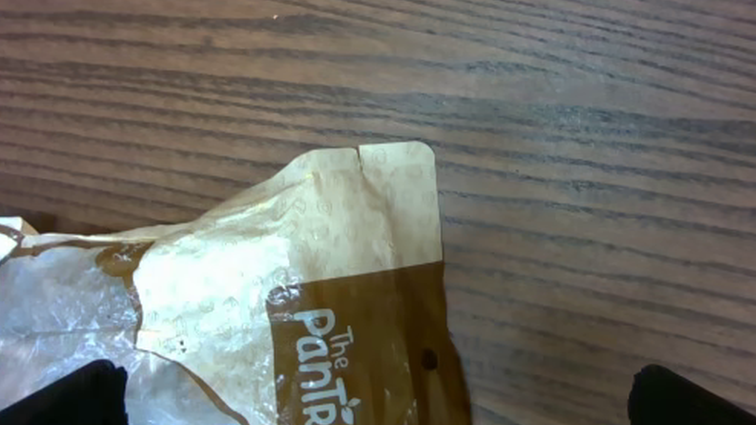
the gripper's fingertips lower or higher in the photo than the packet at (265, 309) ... lower
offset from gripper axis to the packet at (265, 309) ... left 4.1 cm / down 2.4 cm
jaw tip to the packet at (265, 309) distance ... 7.5 cm
